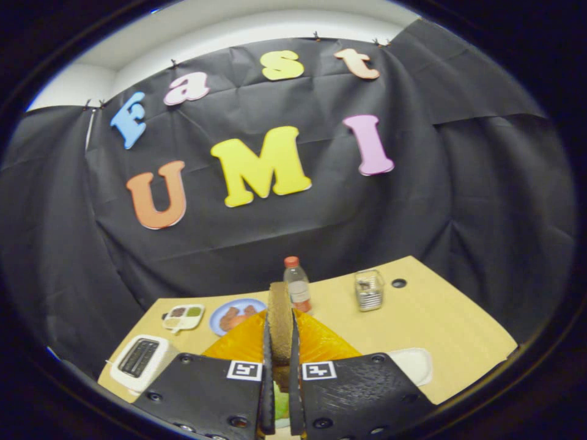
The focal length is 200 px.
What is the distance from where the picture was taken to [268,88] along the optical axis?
667mm

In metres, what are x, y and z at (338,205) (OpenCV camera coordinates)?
(0.183, -0.070, 0.788)

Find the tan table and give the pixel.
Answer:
(437, 318)

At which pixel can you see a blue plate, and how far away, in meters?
(235, 316), 0.552 meters

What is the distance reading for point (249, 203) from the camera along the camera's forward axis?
785mm

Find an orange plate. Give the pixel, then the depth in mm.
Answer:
[324,343], 88 mm

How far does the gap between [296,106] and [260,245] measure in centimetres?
69.8

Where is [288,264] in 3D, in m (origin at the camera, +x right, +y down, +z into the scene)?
(-0.012, 0.125, 0.474)

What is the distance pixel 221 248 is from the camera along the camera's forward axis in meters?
0.798

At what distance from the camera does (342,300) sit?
1.890 ft

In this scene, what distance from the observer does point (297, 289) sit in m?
0.480

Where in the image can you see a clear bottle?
(298, 287)

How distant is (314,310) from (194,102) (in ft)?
3.555

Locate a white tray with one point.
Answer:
[416, 362]

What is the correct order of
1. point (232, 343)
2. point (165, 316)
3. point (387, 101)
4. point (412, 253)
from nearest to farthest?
1. point (232, 343)
2. point (165, 316)
3. point (387, 101)
4. point (412, 253)

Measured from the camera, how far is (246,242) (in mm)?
801

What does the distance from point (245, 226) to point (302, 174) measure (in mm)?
336

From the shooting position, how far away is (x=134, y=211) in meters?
0.715

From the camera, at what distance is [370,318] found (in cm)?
45.6

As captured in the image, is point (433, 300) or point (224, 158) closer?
point (433, 300)

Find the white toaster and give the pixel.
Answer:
(139,359)

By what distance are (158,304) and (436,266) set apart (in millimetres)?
1399

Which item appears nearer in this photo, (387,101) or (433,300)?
(433,300)
